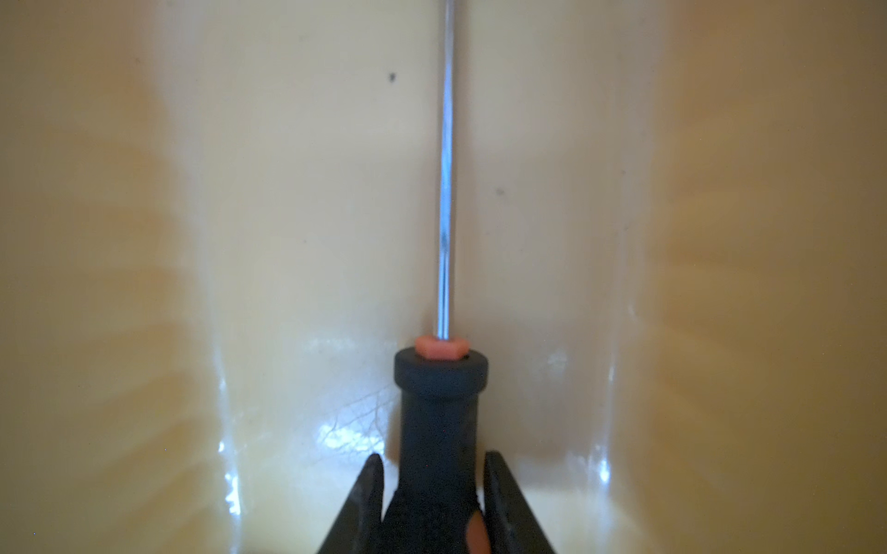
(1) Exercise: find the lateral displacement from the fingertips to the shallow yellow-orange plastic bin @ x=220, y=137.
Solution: The arm's lateral step to align the jaws with the shallow yellow-orange plastic bin @ x=220, y=137 is 0.066 m to the left.
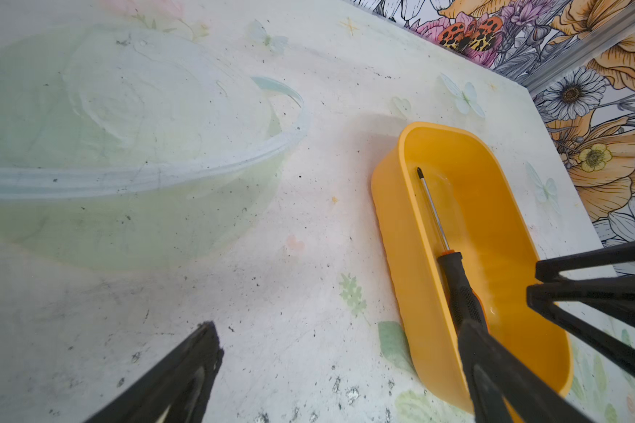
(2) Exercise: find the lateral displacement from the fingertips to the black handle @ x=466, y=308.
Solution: The arm's lateral step to align the jaws with the black handle @ x=466, y=308 is 0.124 m to the right.
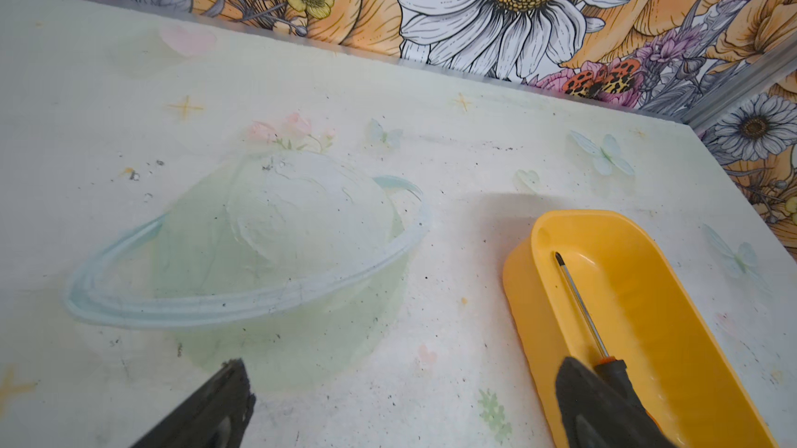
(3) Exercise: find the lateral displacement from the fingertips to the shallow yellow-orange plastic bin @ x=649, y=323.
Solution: The arm's lateral step to align the jaws with the shallow yellow-orange plastic bin @ x=649, y=323 is 0.242 m to the right.
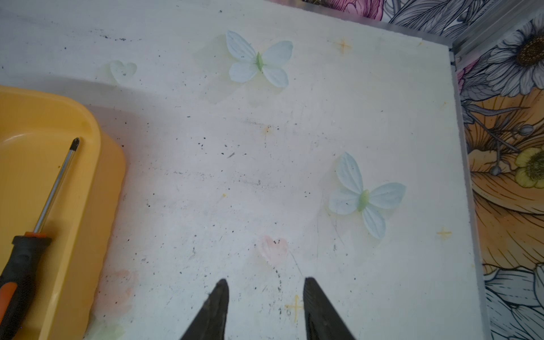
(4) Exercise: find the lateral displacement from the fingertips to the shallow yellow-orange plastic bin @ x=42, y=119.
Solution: The arm's lateral step to align the jaws with the shallow yellow-orange plastic bin @ x=42, y=119 is 0.248 m to the left.
